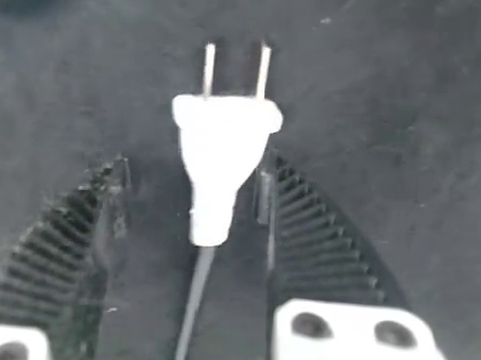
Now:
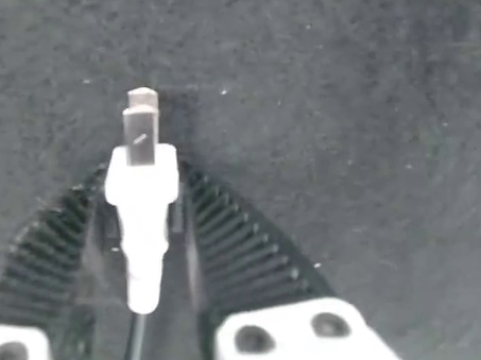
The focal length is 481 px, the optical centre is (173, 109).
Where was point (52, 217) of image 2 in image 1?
on the gripper
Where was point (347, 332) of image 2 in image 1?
on the gripper
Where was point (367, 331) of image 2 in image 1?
on the gripper
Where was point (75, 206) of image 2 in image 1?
on the gripper
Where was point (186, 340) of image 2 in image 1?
out of view
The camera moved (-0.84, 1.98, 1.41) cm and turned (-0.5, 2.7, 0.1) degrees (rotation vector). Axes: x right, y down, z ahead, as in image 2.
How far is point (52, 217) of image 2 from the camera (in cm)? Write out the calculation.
Same point in image 1: it moves with the camera, so can't triangulate
Depth ≈ 10.1 cm
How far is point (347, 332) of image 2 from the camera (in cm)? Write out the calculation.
Same point in image 1: it moves with the camera, so can't triangulate
Depth ≈ 7.5 cm
